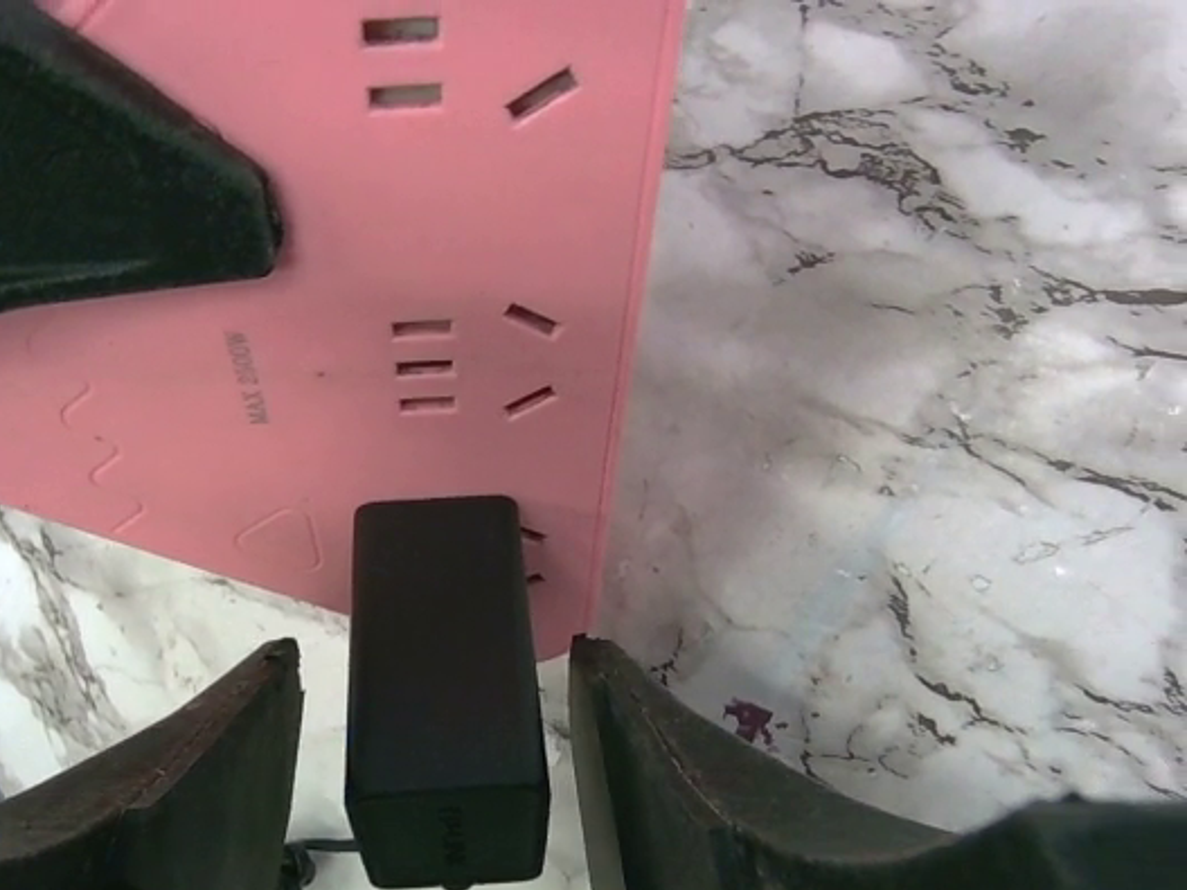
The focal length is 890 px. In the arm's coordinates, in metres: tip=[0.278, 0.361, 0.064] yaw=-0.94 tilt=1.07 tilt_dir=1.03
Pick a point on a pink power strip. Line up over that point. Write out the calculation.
Pink power strip: at (458, 156)
Going straight down, the gripper lands at: (524, 655)
Gap right in the picture ≈ 0.040 m (measured parallel to the ground, though from here the point appears left of the landing spot)
Gap up in the picture ≈ 0.058 m
Picture right, in the arm's axes = (cos(yaw), sin(yaw)) = (cos(-0.94), sin(-0.94)) = (0.590, -0.808)
Picture up, in the arm's axes = (-sin(yaw), cos(yaw)) = (0.808, 0.590)
Move = gap right × picture right + gap up × picture up = 0.040 × (0.590, -0.808) + 0.058 × (0.808, 0.590) = (0.070, 0.002) m
Target = tip + move = (0.278, 0.361) + (0.070, 0.002) = (0.348, 0.363) m
Length of the move = √(0.070² + 0.002²) = 0.070 m
Lined up already (within 0.02 m)? 0.070 ≥ 0.02, so no
